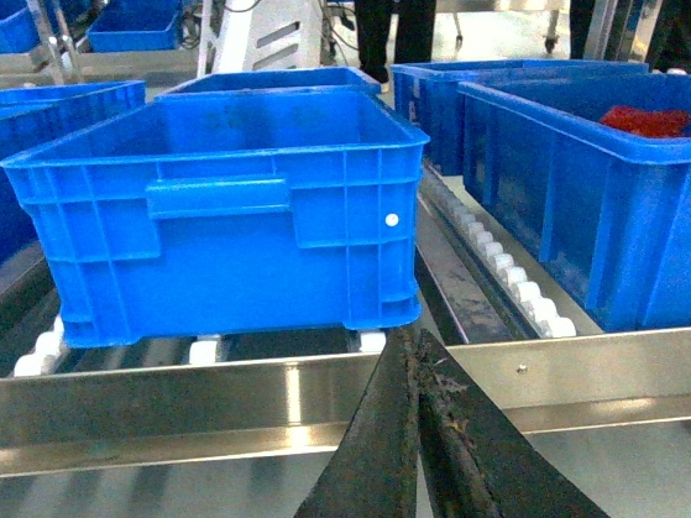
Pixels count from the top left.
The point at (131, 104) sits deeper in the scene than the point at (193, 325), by 66.1 cm.
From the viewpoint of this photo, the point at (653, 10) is 100.1 cm away.
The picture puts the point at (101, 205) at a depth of 36.6 cm.
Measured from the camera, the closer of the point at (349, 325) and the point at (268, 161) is the point at (268, 161).
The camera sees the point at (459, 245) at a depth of 65.5 cm.
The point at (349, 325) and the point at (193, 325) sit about 13.0 cm from each other.
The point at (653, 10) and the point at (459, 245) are 76.0 cm apart.
